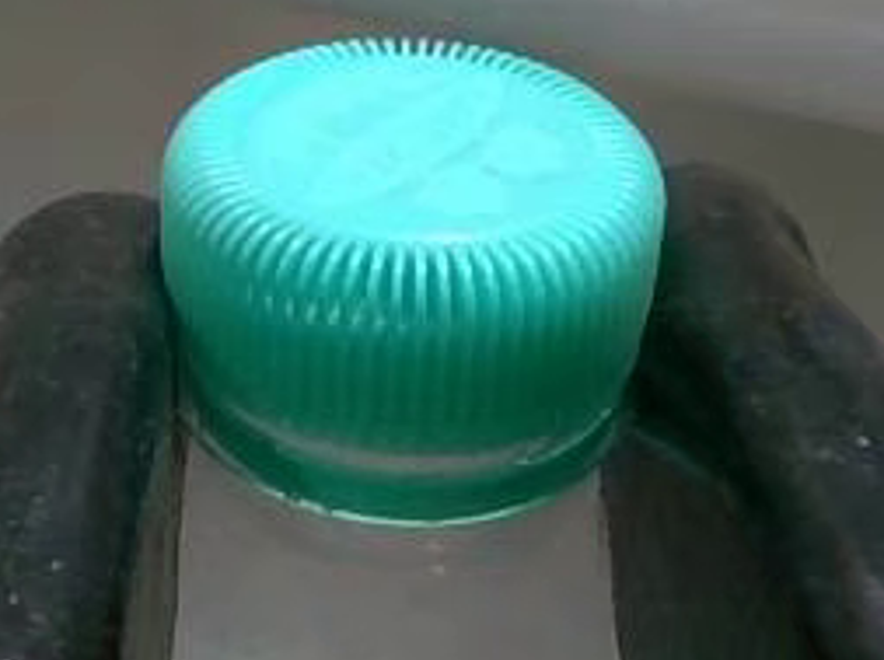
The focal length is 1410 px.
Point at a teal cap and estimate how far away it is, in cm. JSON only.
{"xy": [410, 263], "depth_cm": 7.3}
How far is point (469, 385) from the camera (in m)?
0.074
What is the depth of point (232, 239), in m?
0.078
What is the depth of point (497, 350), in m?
0.074
